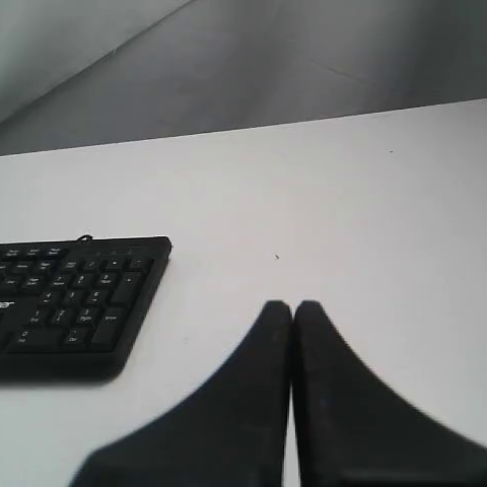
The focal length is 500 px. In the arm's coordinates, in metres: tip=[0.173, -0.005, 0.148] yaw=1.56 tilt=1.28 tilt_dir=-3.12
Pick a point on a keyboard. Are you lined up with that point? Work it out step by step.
Keyboard: pixel (54, 309)
Going straight down, the gripper lands: below the image
Offset right in the image ≈ -0.188 m
Offset up in the image ≈ 0.184 m
Image right, in the arm's axes = (cos(yaw), sin(yaw)) = (cos(1.56), sin(1.56)) = (0.011, 1.000)
Image up, in the arm's axes = (-sin(yaw), cos(yaw)) = (-1.000, 0.011)
Move = offset right × image right + offset up × image up = -0.188 × (0.011, 1.000) + 0.184 × (-1.000, 0.011) = (-0.186, -0.186) m
Target = tip + move = (0.173, -0.005) + (-0.186, -0.186) = (-0.013, -0.191) m
Distance to move = √((-0.186)² + (-0.186)²) = 0.263 m
Lined up (within 0.02 m)? 0.263 ≥ 0.02, so no
